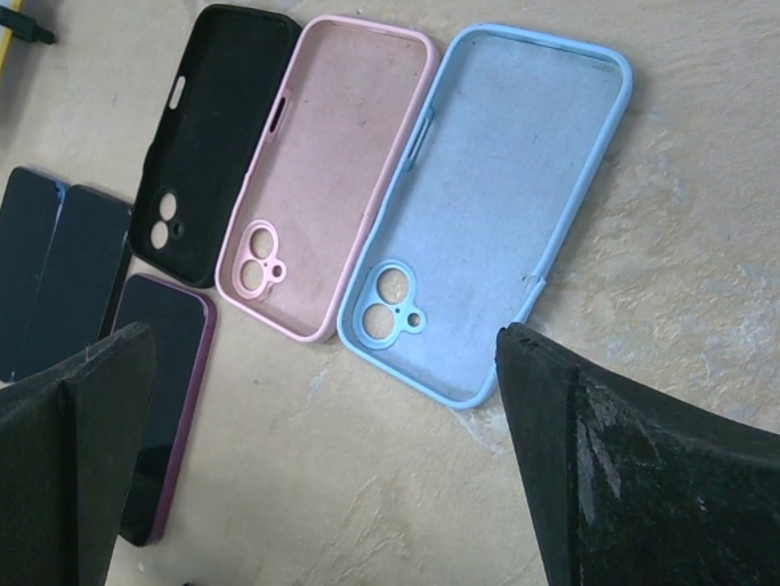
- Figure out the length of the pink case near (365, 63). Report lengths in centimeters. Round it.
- Probably 15 cm.
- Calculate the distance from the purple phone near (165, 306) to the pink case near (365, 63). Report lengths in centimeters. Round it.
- About 17 cm.
